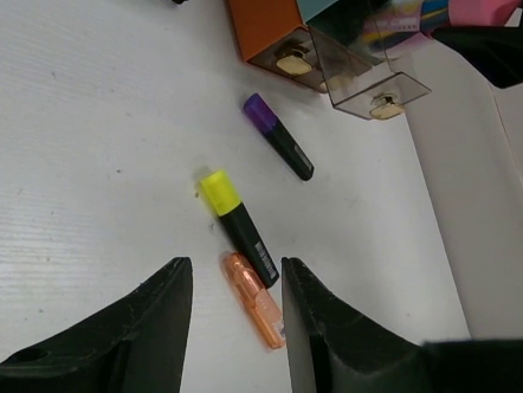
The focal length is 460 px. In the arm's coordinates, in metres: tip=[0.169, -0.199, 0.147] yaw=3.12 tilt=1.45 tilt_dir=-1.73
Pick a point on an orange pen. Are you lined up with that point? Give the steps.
Orange pen: at (257, 301)
Spot straight below the gripper: (31, 341)
Error right in the picture: about 0.162 m
Error up in the picture: about 0.057 m
Picture right, in the arm's axes = (cos(yaw), sin(yaw)) = (cos(3.12), sin(3.12)) = (-1.000, 0.022)
Picture up, in the arm's axes = (-sin(yaw), cos(yaw)) = (-0.022, -1.000)
Move = error right * picture right + error up * picture up = 0.162 * (-1.000, 0.022) + 0.057 * (-0.022, -1.000) = (-0.163, -0.053) m
Goal = tip + move = (0.169, -0.199) + (-0.163, -0.053) = (0.006, -0.252) m
Length of the move = sqrt((-0.163)^2 + (-0.053)^2) = 0.171 m
Lined up (within 0.02 m)? 0.171 >= 0.02, so no
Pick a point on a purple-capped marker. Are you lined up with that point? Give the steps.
Purple-capped marker: at (257, 109)
Spot straight below the gripper: (31, 341)
Error right in the picture: about 0.157 m
Error up in the picture: about 0.243 m
Picture right, in the arm's axes = (cos(yaw), sin(yaw)) = (cos(3.12), sin(3.12)) = (-1.000, 0.022)
Picture up, in the arm's axes = (-sin(yaw), cos(yaw)) = (-0.022, -1.000)
Move = error right * picture right + error up * picture up = 0.157 * (-1.000, 0.022) + 0.243 * (-0.022, -1.000) = (-0.162, -0.240) m
Goal = tip + move = (0.169, -0.199) + (-0.162, -0.240) = (0.007, -0.439) m
Length of the move = sqrt((-0.162)^2 + (-0.240)^2) = 0.290 m
Lined up (within 0.02 m)? 0.290 >= 0.02, so no
